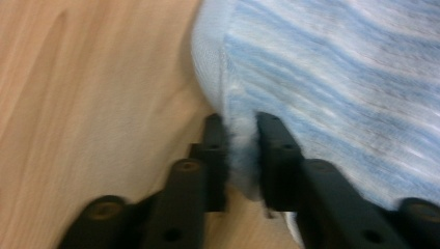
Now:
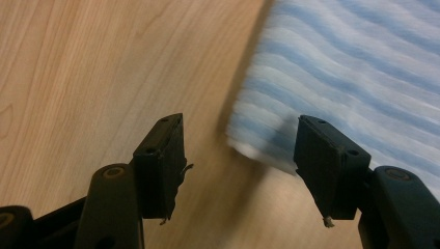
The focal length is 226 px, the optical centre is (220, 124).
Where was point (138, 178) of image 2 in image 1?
on the gripper
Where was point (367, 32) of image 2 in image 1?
[417, 111]
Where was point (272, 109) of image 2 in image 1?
hidden
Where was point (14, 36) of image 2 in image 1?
[2, 105]
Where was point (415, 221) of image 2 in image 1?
on the gripper
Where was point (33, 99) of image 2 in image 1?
[28, 179]
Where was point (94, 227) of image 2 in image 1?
on the gripper
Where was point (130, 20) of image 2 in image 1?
[149, 89]
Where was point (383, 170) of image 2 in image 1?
on the gripper
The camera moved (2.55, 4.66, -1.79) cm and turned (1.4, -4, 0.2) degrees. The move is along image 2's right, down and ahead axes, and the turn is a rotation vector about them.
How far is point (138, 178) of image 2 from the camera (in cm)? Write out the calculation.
Match in image 1: it moves with the camera, so can't triangulate
Depth by eye: about 7.1 cm
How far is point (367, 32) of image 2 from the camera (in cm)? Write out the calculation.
Match in image 1: (417, 111)
Lens distortion: small
With the camera's turn undone = (417, 111) rotated by (-1.4, 4, -0.2) degrees = (446, 115)
Disparity in y = 115 - 32 = 83 px
Pixels from centre = 115 - 124 = -9 px
Depth = (focal length * move down - pixels from centre * move ahead) / disparity = (226 * 4.66 - (-9) * (-1.79)) / 83 = (1053.16 - 16.11) / 83 = 1037.05 / 83 = 12.5 cm
